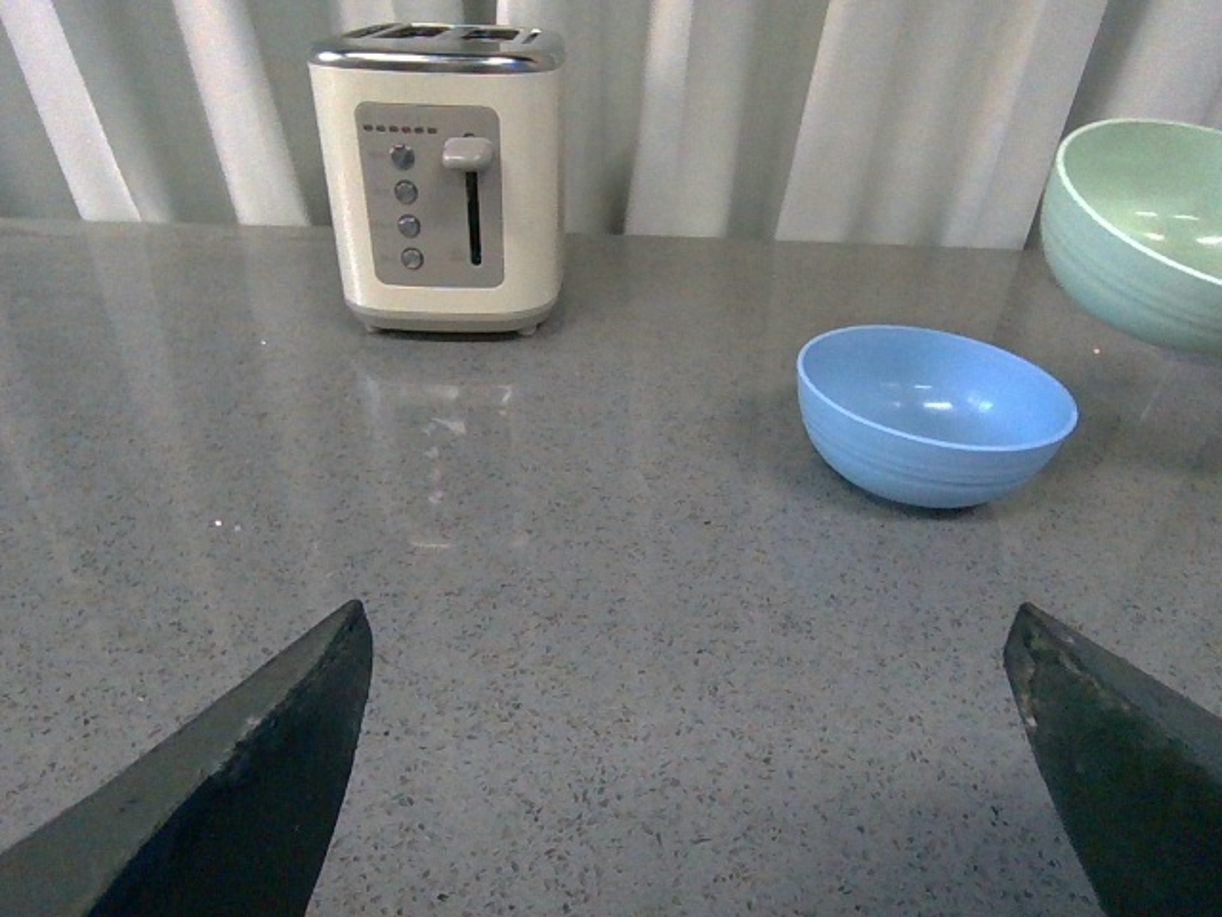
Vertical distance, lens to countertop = 21.3 cm
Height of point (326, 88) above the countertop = 16.0 cm
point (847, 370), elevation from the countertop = 3.8 cm
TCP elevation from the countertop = 14.1 cm
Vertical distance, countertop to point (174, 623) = 0.0 cm
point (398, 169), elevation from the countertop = 11.7 cm
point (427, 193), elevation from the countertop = 10.4 cm
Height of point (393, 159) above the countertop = 12.3 cm
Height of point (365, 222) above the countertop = 8.5 cm
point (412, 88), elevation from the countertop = 16.1 cm
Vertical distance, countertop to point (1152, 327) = 9.4 cm
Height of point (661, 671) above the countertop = 0.0 cm
